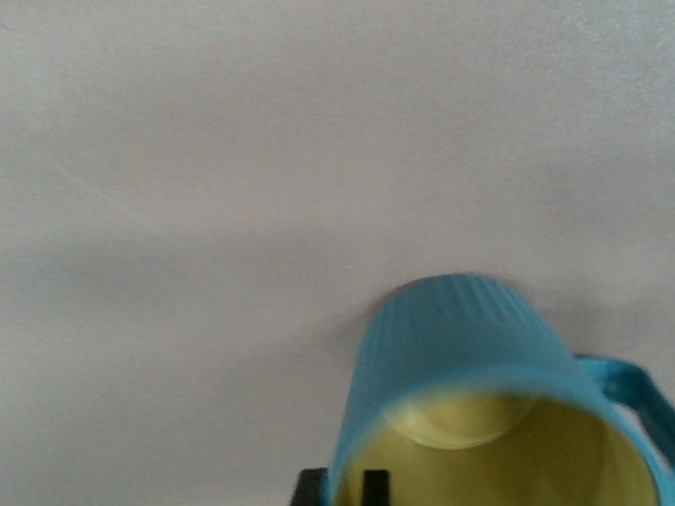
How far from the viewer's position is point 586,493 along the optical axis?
165 millimetres

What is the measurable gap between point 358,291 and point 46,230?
12.5 cm

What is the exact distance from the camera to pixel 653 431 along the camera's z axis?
17.1 cm

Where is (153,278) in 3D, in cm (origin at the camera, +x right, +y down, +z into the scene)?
(-7.2, 1.1, 23.0)

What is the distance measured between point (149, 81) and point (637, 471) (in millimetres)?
204

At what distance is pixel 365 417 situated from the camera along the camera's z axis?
140 mm

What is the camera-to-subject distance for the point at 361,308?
0.218m

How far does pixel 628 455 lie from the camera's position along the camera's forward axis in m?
0.149

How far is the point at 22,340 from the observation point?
0.806 ft

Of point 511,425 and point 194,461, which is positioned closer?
point 511,425

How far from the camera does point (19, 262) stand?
0.238 meters

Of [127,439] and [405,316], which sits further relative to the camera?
[127,439]

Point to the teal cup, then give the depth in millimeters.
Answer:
[496, 380], 140 millimeters

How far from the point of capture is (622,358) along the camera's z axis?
205 millimetres

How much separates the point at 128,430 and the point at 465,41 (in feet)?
0.676

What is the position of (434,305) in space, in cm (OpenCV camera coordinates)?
(3.2, 1.7, 18.7)

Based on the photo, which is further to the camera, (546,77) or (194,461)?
(194,461)

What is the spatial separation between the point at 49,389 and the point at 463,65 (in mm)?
213
